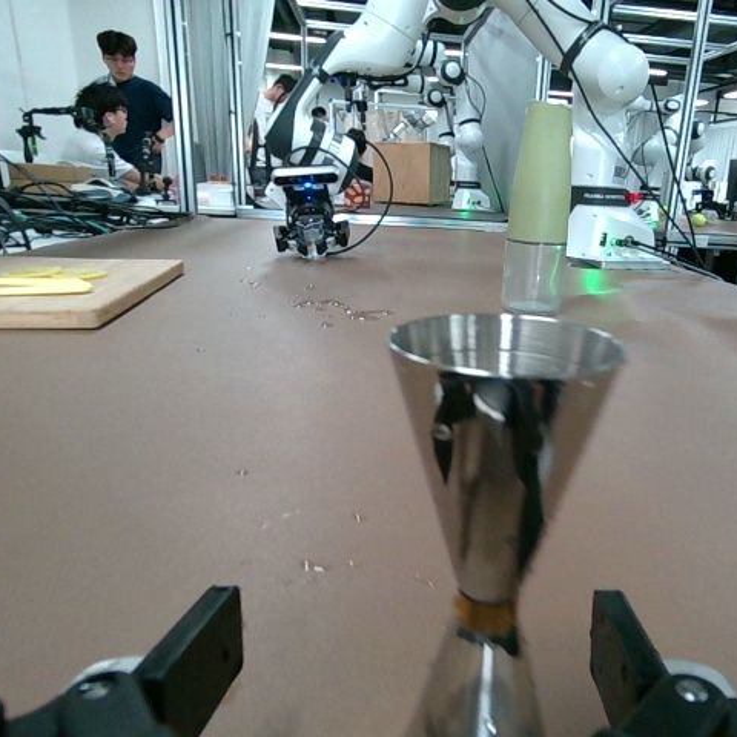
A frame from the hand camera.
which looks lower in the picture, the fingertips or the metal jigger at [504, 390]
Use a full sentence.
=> The fingertips are lower in the picture.
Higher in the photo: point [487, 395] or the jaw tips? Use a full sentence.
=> In the photo, point [487, 395] appears higher than the jaw tips.
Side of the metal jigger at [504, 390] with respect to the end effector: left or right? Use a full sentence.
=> The metal jigger at [504, 390] is positioned to the gripper's right.
